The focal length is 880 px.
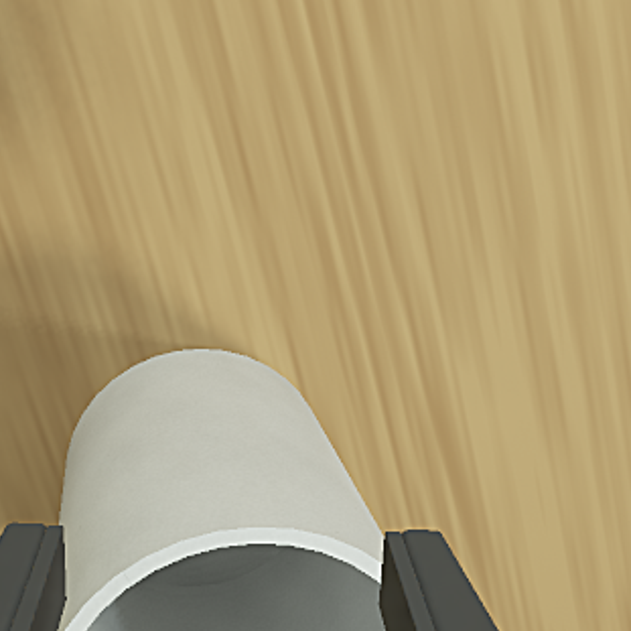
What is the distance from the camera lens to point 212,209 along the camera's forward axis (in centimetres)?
22.5

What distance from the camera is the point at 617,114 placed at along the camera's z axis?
24.2 cm

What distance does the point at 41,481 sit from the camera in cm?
23.5

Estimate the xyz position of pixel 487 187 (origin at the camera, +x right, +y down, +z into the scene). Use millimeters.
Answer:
(45, -34, 240)

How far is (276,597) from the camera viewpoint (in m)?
0.24

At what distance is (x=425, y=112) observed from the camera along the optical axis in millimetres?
230

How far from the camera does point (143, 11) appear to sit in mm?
208

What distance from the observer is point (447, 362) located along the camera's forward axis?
0.825ft

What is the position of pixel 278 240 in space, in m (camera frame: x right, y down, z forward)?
(-0.010, -0.020, 0.231)

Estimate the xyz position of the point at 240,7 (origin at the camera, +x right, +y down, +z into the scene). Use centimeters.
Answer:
(-1.8, -7.5, 21.3)

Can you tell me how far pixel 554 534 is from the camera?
0.903 ft

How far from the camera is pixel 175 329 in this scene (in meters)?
0.23
